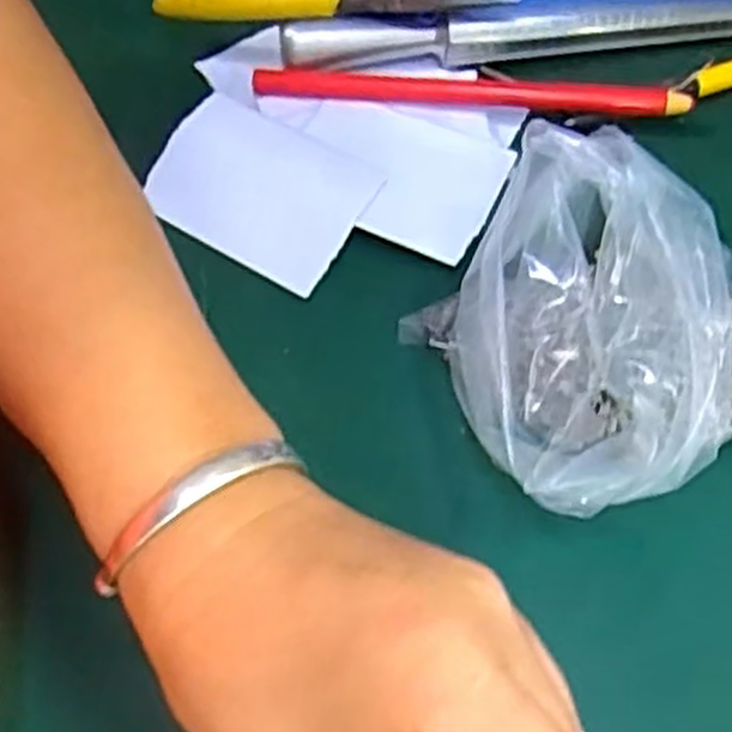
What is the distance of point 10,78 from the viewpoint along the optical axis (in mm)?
249

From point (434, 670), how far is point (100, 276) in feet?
0.418

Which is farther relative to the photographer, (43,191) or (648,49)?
(648,49)

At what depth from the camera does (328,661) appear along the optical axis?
18.1 centimetres

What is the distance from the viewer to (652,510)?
285 mm

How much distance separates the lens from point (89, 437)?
0.213m

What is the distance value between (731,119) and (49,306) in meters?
0.261

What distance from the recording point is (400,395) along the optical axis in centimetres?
30.6

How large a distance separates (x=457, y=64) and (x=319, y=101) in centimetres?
5.6

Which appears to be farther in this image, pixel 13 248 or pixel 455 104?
pixel 455 104

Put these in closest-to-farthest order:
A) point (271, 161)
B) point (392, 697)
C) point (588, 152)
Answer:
point (392, 697) → point (588, 152) → point (271, 161)

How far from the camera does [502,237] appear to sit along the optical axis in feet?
0.933

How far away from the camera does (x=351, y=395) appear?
0.308 m

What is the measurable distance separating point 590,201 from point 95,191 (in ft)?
0.466

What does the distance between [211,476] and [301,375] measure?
0.337ft

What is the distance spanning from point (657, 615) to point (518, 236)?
121 mm

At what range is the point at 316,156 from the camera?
337 mm

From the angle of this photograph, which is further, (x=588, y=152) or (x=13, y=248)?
(x=588, y=152)

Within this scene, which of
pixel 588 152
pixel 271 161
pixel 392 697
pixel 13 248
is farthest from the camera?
pixel 271 161

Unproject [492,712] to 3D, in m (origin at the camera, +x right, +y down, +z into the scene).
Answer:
(0.024, 0.065, 0.173)

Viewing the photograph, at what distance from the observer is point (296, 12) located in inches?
13.49

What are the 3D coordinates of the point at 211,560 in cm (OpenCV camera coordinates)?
(-3.2, 4.0, 19.7)

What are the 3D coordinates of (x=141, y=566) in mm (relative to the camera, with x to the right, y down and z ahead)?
(-48, 43, 205)
